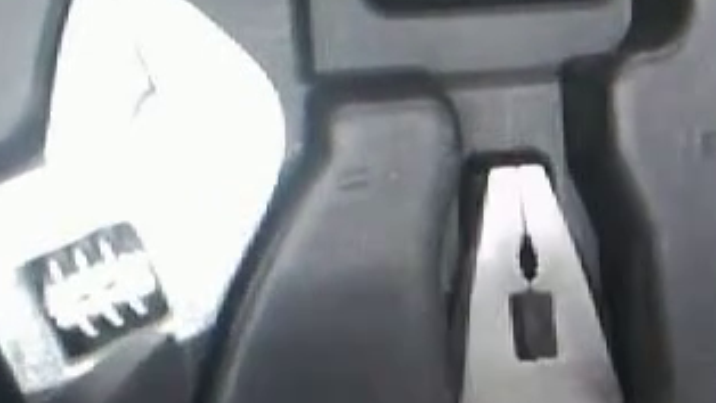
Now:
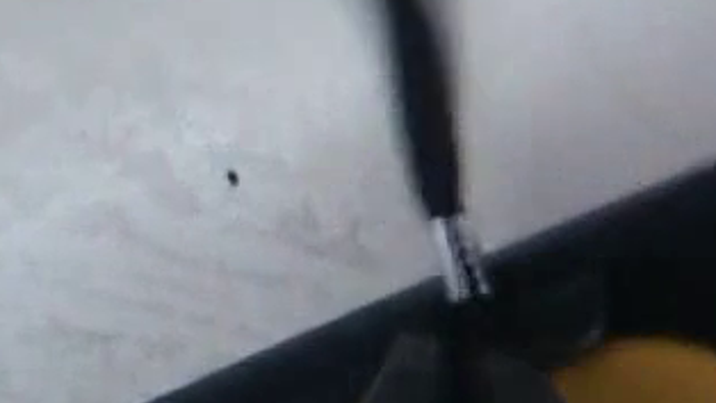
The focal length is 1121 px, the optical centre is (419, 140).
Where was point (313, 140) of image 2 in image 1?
out of view
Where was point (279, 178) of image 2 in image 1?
out of view
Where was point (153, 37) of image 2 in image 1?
out of view
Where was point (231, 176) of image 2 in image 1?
out of view
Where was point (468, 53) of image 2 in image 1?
out of view
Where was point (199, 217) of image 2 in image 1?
out of view
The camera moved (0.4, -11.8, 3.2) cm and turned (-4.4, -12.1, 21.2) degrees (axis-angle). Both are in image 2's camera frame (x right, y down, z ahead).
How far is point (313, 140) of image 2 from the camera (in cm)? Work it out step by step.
Match in image 1: out of view, so can't triangulate
Depth ~ 15.3 cm
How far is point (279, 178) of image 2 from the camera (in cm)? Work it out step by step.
Match in image 1: out of view, so can't triangulate
Depth ~ 15.3 cm
